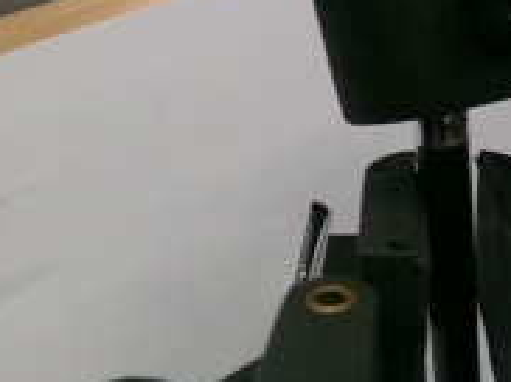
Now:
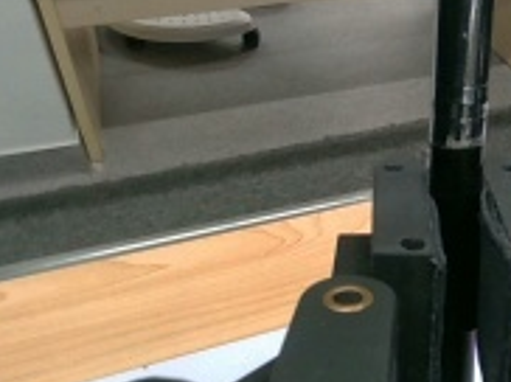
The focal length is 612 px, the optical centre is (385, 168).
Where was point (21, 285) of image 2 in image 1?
out of view
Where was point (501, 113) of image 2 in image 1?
hidden
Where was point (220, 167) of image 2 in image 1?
out of view
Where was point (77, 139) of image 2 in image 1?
out of view
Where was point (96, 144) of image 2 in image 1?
out of view
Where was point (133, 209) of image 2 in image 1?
out of view
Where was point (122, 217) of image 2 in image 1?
out of view
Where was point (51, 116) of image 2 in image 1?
out of view
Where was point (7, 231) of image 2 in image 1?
out of view
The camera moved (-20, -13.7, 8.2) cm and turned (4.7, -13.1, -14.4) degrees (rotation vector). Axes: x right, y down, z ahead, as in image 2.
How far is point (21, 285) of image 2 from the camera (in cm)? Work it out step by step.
In image 1: out of view, so can't triangulate
Depth ≈ 33.7 cm
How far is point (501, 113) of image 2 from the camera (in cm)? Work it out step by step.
In image 1: hidden, so can't triangulate
Depth ≈ 165.9 cm
